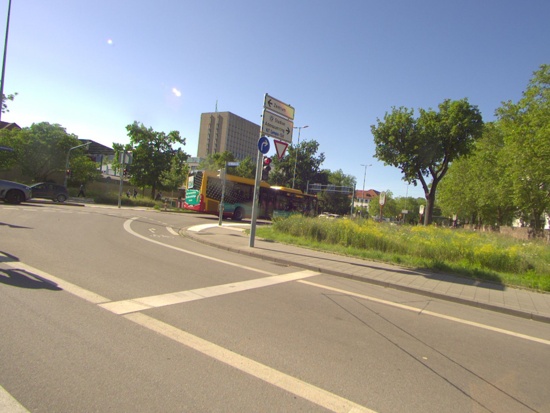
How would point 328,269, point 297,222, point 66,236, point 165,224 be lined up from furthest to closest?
1. point 165,224
2. point 297,222
3. point 66,236
4. point 328,269

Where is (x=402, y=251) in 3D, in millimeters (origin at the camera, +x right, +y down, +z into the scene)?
(4936, 1679, 12889)

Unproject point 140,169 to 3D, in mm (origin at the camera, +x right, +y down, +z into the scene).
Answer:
(-19997, -5255, 51797)

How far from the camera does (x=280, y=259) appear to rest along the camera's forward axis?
34.1ft

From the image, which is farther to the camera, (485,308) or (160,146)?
(160,146)

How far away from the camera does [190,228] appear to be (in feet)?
56.8

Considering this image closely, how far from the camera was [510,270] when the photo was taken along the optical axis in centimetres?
1087

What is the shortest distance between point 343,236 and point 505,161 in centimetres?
2756

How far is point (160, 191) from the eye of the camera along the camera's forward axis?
60369 millimetres

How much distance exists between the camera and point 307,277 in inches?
340

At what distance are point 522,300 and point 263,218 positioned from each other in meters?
20.2

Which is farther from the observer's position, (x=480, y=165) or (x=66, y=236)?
(x=480, y=165)

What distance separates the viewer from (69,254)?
7892 mm

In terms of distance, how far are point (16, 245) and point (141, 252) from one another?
2.69m

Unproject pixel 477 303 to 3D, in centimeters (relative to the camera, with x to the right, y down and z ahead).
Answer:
(456, 209, 737)

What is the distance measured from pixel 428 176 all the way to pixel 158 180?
38.7 meters

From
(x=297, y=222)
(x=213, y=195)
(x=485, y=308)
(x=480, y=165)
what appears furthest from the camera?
(x=480, y=165)

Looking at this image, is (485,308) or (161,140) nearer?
(485,308)

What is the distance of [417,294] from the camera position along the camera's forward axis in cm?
809

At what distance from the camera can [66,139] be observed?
40.4 metres

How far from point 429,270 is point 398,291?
3.13 meters

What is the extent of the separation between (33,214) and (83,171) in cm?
3360

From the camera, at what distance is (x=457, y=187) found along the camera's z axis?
52.1 meters
